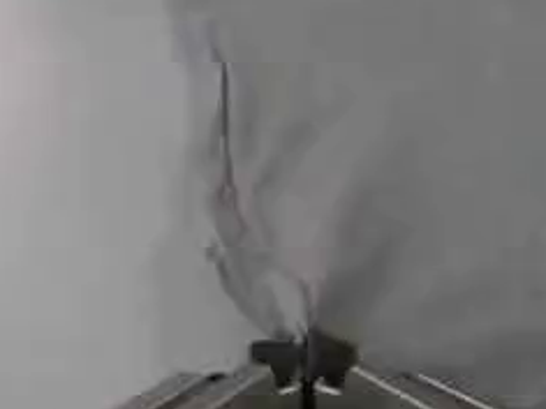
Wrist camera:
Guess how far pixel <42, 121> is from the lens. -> About 38.8 cm from the camera.
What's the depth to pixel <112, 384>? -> Looks like 26.3 cm.
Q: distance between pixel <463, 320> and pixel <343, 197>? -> Approximately 8.0 cm.
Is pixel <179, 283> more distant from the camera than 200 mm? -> yep
